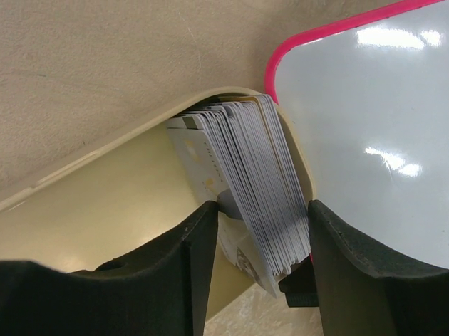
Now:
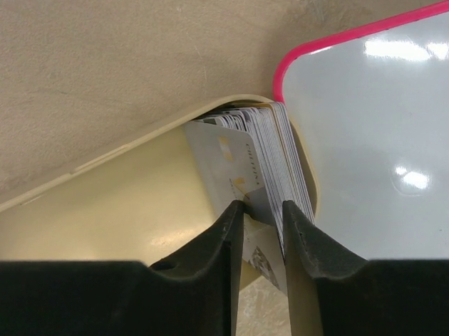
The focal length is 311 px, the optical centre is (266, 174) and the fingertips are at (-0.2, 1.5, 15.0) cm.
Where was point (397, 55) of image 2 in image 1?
[398, 44]
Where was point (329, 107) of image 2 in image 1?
[326, 99]
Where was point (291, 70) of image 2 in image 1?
[284, 61]
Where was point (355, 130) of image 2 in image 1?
[352, 124]
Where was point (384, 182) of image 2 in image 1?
[382, 179]
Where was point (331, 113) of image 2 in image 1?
[328, 106]
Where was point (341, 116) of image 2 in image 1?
[337, 109]
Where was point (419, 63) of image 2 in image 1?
[419, 54]
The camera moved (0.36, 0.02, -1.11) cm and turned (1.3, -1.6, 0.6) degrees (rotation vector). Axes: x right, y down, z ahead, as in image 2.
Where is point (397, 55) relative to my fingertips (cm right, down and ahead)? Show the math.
In image 1: (398, 44)
Lens distortion: small
Without the rotation = (398, 44) rotated by (-1.3, 1.6, -0.6) degrees = (406, 49)
Parallax in x = 406 - 397 = 9 px, too small to triangulate
Depth by eye ~ 18.2 cm
Right of the camera ~ 7.8 cm
Down from the camera ~ -7.1 cm
Offset = (right, down, depth) - fingertips = (7.8, -7.1, 18.2) - (-0.2, 1.5, 15.0) = (8.0, -8.6, 3.2) cm
If I closed now, would that point be between the fingertips? no
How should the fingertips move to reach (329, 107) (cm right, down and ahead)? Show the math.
In image 1: (326, 99)
Lens distortion: small
Without the rotation = (326, 99) rotated by (-1.3, 1.6, -0.6) degrees = (334, 105)
Parallax in x = 334 - 329 = 5 px, too small to triangulate
Depth by eye ~ 19.7 cm
Right of the camera = (x - centre x) * depth / focal length = (329 - 266) * 19.7 / 311 = 4.0 cm
Down from the camera = (y - centre y) * depth / focal length = (107 - 174) * 19.7 / 311 = -4.2 cm
Offset = (right, down, depth) - fingertips = (4.0, -4.2, 19.7) - (-0.2, 1.5, 15.0) = (4.2, -5.7, 4.7) cm
If I closed now, would that point be between the fingertips? no
